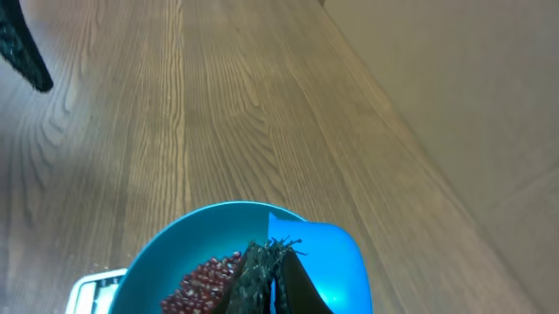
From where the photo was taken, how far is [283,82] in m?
0.532

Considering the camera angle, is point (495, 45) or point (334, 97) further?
point (334, 97)

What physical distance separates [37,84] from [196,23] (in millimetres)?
555

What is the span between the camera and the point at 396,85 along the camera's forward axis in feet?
1.695

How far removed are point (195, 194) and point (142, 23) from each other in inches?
18.15

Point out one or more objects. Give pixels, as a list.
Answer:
- blue scoop [327,261]

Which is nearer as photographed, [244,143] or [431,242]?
[431,242]

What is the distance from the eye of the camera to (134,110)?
43.4 centimetres

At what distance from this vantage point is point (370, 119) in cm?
49.2

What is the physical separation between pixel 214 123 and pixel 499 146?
38.3 cm

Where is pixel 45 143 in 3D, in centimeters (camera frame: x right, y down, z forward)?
(-30.9, -1.6, 37.5)

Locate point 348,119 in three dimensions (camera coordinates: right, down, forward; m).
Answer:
(0.121, -0.061, 0.484)

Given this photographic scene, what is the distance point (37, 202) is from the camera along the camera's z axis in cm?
31.9

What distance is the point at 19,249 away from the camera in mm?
286

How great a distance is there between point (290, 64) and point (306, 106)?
13.0 centimetres

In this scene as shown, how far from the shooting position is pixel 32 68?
14.6cm

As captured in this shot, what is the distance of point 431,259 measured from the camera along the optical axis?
1.099 ft

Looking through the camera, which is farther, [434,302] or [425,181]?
[425,181]
